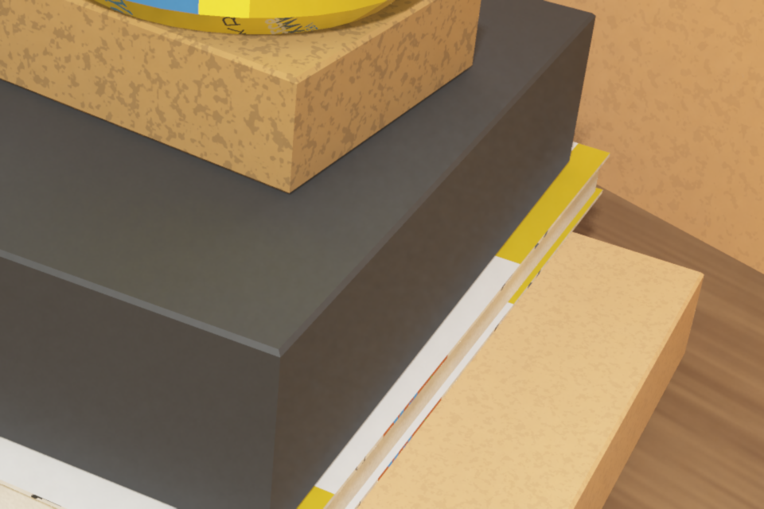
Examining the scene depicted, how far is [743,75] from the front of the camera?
0.405 metres

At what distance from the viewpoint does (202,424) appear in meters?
0.251

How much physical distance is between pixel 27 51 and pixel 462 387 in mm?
114

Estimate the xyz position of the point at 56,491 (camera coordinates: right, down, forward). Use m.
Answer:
(-0.058, 0.042, 0.266)

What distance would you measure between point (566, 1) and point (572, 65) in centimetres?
9.0

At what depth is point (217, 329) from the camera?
0.789ft

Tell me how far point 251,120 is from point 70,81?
0.043m

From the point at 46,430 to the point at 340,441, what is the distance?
2.10 inches

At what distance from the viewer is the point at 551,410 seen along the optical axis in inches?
12.53

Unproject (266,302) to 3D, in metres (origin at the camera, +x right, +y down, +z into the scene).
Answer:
(-0.019, 0.008, 0.248)

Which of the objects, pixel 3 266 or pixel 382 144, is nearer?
pixel 3 266

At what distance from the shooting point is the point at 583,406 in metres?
0.321

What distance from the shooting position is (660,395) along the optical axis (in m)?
0.366

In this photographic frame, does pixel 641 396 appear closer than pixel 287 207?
No

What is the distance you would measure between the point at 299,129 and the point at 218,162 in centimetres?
2.0

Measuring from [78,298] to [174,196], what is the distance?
0.106ft

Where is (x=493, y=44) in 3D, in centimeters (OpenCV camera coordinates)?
(2.5, -4.8, 34.2)

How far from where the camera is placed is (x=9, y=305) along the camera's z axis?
10.15 inches

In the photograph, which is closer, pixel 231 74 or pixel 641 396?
pixel 231 74

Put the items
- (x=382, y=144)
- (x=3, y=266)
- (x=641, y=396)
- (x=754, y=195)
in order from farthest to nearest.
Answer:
(x=754, y=195) → (x=641, y=396) → (x=382, y=144) → (x=3, y=266)

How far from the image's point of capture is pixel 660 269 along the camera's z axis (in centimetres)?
37.0

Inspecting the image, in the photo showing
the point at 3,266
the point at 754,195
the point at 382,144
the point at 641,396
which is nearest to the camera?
the point at 3,266

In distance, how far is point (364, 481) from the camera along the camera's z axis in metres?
0.291
